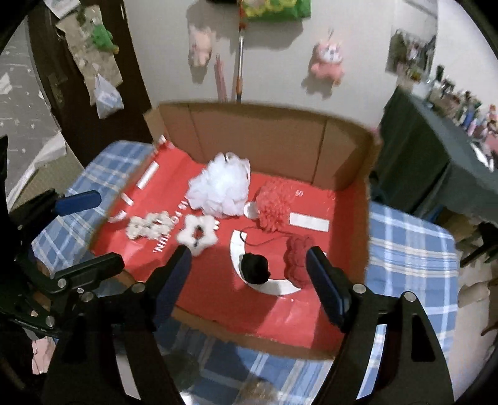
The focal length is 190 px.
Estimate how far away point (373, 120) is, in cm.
93.1
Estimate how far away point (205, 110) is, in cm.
27.2
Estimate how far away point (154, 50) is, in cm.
98.3
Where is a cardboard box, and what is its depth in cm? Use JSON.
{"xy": [326, 152], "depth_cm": 25.9}
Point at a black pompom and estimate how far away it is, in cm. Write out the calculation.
Position in the image: (253, 264)
Edge pixels: (240, 268), (268, 268)
Size in pixels = 268 - 240 = 28 px
Actual size ~ 3.4 cm
Distance = focal length * actual size / size in pixels = 190 * 3.4 / 28 = 23.1 cm
